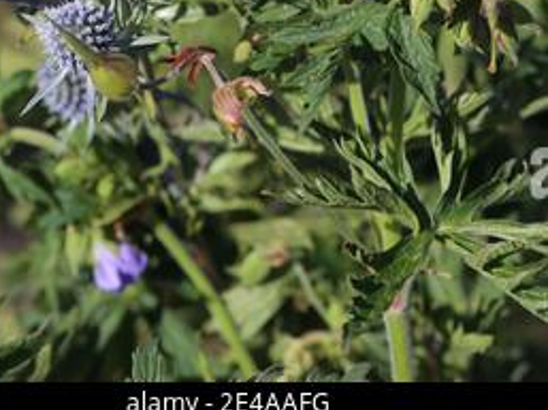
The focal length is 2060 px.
What depth would a depth sensor at the camera report for the green leaf @ [414, 58]? Answer in mm. -> 479 mm.
Say the depth of the spot at pixel [278, 114]. Answer in mm. -> 558 mm.
Work out how far the spot at pixel [97, 253] is from the camera's viewpoint. Answer in mm. -> 575 mm.
